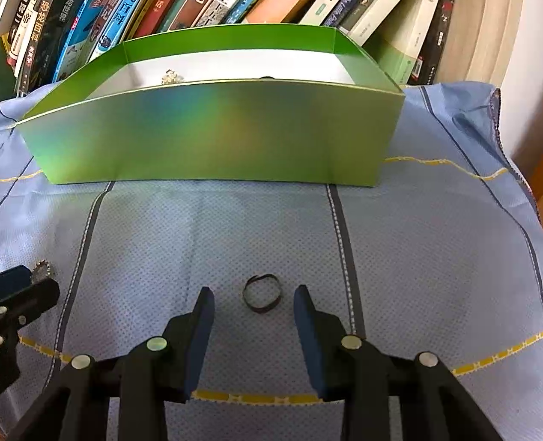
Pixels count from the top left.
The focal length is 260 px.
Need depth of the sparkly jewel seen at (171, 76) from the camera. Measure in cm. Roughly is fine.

28 cm.

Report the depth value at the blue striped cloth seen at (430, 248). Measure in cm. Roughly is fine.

15 cm.

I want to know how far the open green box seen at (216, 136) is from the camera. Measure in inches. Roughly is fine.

6 in.

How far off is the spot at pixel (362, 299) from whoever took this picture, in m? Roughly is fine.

0.13 m.

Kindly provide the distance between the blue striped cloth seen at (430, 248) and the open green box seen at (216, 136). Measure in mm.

151 mm.

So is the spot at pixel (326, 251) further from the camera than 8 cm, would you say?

Yes.

